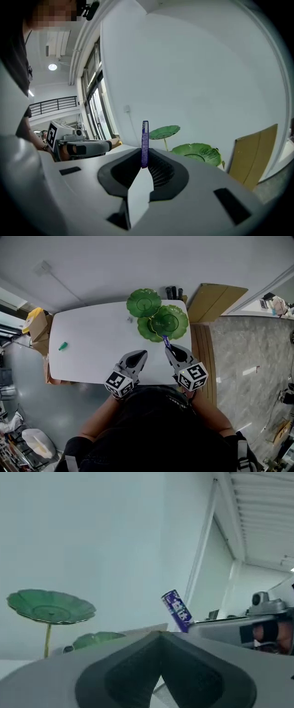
From this vantage point, how far off is the purple packet located at (177, 608)?
Options: 0.359m | 0.681m | 0.189m | 0.100m
0.189m
Which is farther away in this picture, the surface at (70, 539) or the surface at (158, 585)?
Options: the surface at (158, 585) | the surface at (70, 539)
the surface at (158, 585)
Which is at less depth: the surface at (147, 600) or the surface at (199, 512)?
Options: the surface at (147, 600) | the surface at (199, 512)
the surface at (147, 600)
How far back from the lens is the surface at (270, 527)?
Options: 2.188m | 1.182m
2.188m
Say the depth of the surface at (233, 553).
Options: 3.831m | 2.173m | 1.232m
3.831m
Say how far the surface at (199, 512) is from the purple packet located at (177, 608).
Options: 1.451m | 0.798m
1.451m
What is the distance between the camera and the surface at (76, 550)?
Options: 0.571m | 0.285m | 1.145m | 0.142m
0.571m
